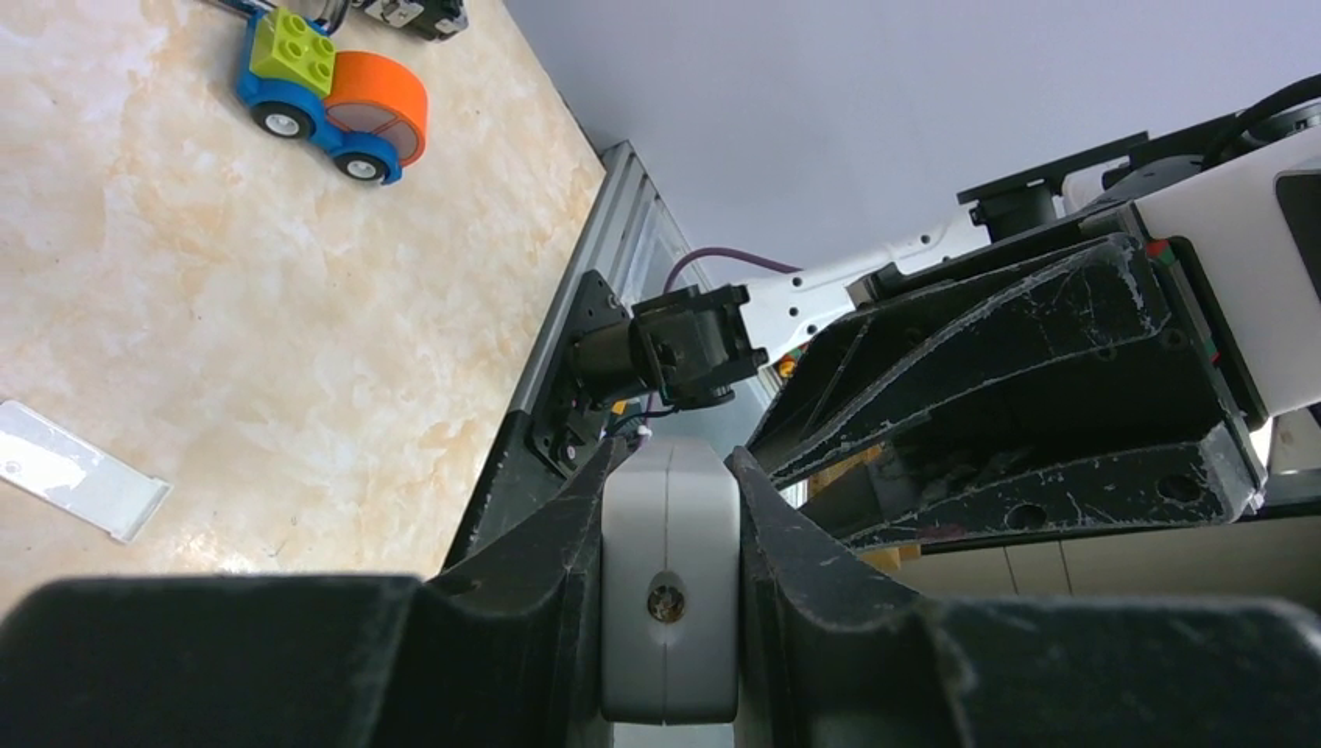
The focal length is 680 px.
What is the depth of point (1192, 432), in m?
0.151
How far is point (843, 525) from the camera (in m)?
0.190
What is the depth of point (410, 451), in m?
0.391
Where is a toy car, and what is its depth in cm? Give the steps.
Pixel: (327, 97)
Endpoints: (308, 141), (352, 51)
Apparent size = √((352 − 308)² + (141 − 51)²) = 100 px
Actual size ≈ 5.3 cm
Distance = focal length × actual size / apparent size = 680 × 5.3 / 100 = 36.0 cm
